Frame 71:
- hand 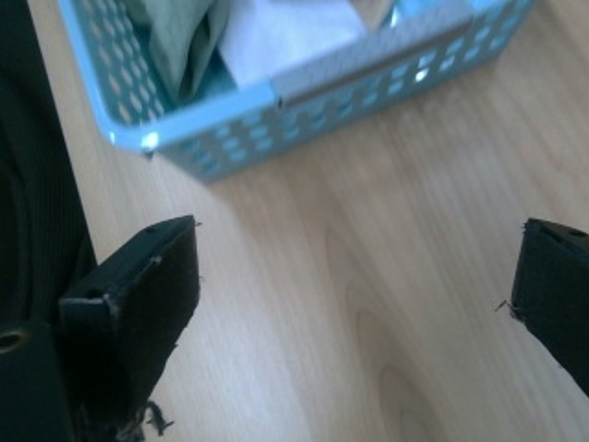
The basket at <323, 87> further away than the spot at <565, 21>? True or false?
false
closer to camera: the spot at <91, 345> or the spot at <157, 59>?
the spot at <91, 345>
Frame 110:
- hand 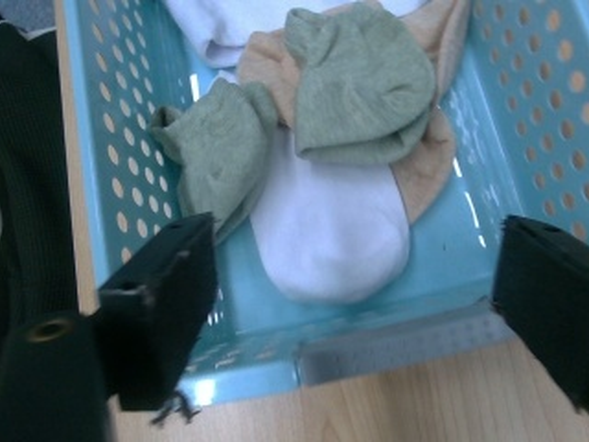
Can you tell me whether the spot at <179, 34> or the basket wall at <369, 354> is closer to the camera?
the basket wall at <369, 354>
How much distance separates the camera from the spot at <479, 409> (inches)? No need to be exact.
8 inches
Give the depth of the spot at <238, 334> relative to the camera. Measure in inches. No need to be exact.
9 inches
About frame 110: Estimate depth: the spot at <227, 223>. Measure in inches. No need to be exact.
8 inches
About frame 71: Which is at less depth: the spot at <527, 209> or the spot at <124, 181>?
the spot at <527, 209>
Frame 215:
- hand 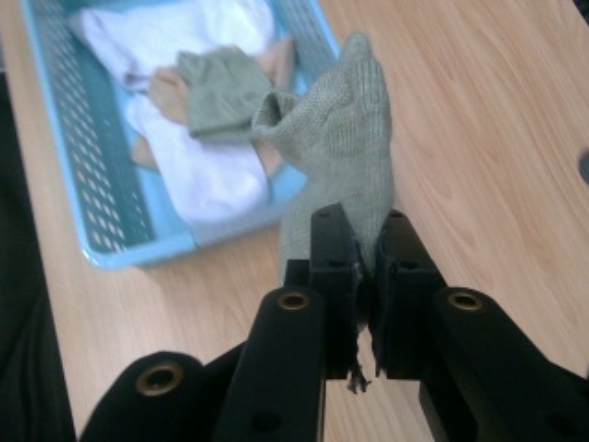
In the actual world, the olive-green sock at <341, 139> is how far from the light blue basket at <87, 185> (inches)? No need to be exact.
9 inches
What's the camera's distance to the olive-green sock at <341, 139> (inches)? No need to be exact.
5 inches
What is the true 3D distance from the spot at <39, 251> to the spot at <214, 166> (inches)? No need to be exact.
7 inches
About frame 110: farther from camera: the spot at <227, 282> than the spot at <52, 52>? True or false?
false
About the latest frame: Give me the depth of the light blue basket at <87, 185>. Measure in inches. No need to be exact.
11 inches
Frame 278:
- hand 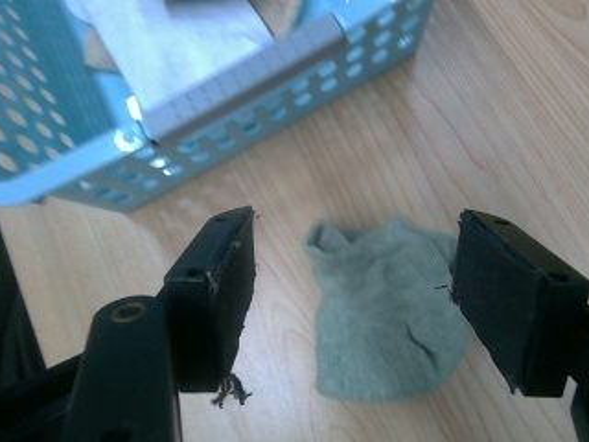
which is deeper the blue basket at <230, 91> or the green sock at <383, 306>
the green sock
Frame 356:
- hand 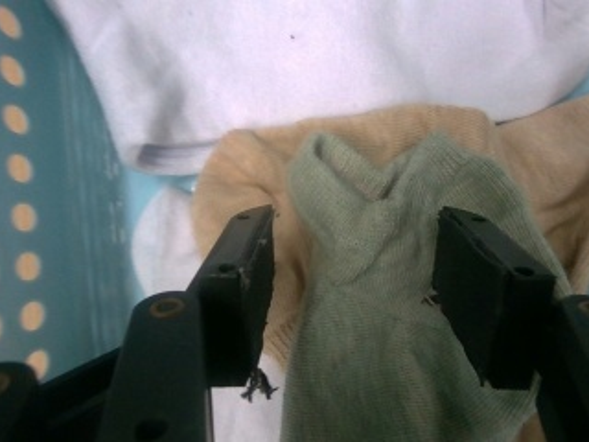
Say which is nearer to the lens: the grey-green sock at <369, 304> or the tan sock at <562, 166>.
the grey-green sock
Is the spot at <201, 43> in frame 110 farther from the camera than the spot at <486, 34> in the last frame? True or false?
true
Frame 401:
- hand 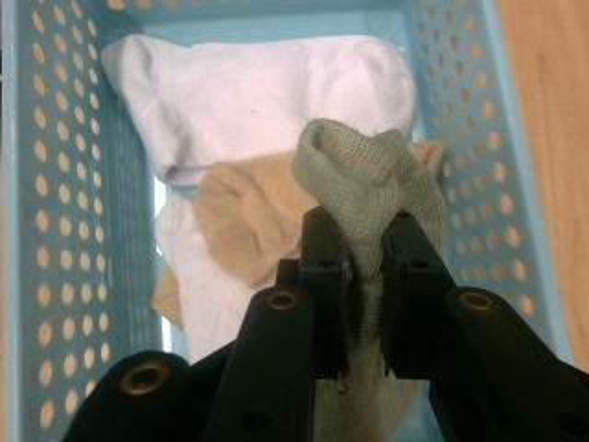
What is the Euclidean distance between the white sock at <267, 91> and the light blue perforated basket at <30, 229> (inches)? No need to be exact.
6 inches
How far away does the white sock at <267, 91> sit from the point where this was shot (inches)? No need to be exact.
9 inches
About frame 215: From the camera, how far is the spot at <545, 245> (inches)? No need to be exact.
14 inches
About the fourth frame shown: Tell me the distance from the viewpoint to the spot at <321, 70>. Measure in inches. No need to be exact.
7 inches
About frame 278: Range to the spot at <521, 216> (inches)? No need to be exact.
8 inches
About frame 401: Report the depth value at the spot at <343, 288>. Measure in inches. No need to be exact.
3 inches
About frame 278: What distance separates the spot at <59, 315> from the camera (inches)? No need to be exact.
9 inches
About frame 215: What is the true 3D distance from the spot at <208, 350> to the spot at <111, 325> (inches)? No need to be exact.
3 inches
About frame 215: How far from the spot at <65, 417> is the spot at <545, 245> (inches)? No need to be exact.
17 inches
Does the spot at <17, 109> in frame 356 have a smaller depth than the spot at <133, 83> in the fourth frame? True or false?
true
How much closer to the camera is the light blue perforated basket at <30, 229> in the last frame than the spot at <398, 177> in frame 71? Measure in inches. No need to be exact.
2 inches
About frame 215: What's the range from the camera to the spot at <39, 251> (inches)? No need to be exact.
14 inches
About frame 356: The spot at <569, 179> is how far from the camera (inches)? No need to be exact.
5 inches
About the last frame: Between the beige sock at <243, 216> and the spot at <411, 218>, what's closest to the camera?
the spot at <411, 218>
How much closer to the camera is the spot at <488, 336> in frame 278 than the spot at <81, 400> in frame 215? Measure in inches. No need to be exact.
9 inches
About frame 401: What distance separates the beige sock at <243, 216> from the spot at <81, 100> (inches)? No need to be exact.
4 inches
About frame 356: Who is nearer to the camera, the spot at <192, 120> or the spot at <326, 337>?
the spot at <326, 337>
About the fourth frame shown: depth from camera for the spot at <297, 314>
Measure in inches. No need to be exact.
8 inches
